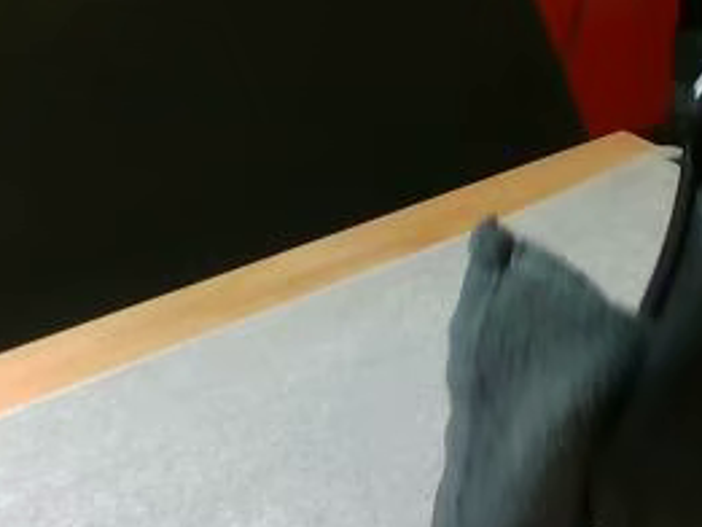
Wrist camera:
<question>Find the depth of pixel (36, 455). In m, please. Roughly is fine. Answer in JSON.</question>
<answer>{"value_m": 0.79}</answer>
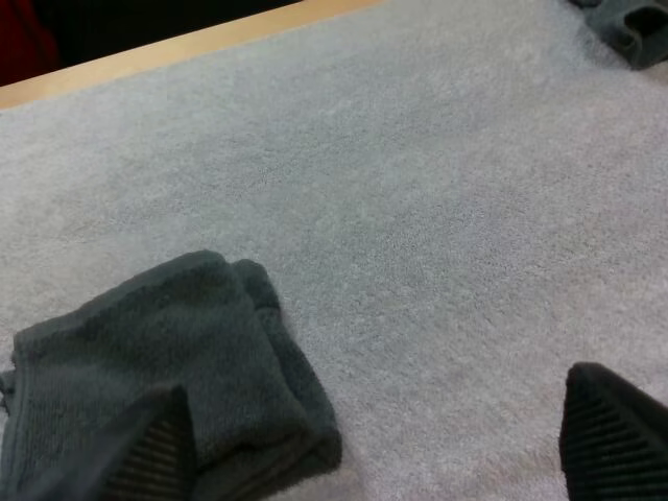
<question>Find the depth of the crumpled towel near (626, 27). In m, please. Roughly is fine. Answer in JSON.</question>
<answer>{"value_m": 0.51}</answer>
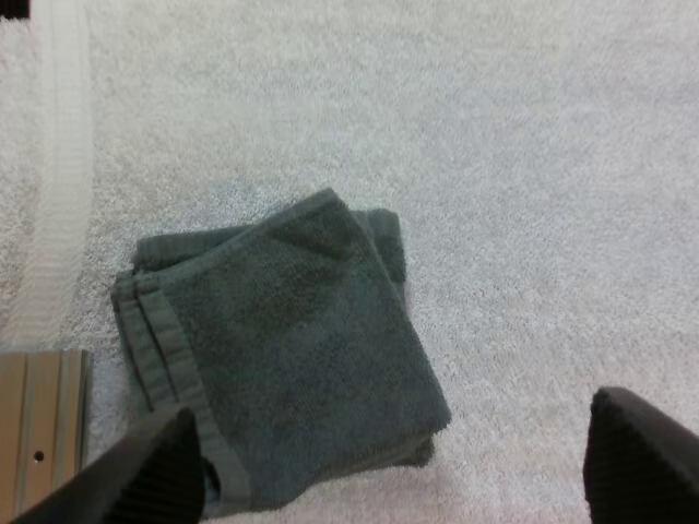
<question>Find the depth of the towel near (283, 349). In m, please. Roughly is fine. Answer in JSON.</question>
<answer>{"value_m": 0.36}</answer>
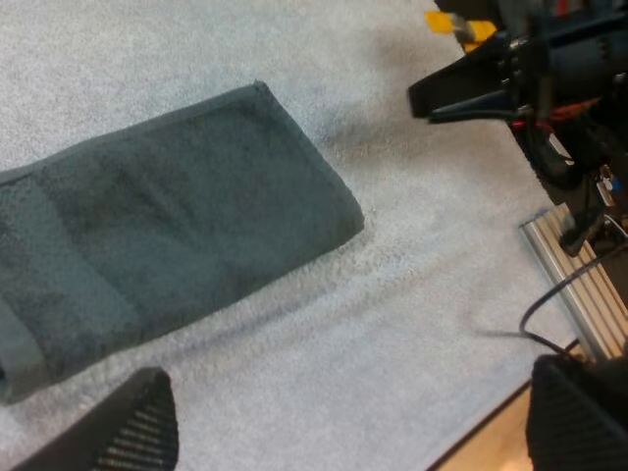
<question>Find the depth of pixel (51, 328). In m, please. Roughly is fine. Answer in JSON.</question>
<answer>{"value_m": 0.35}</answer>
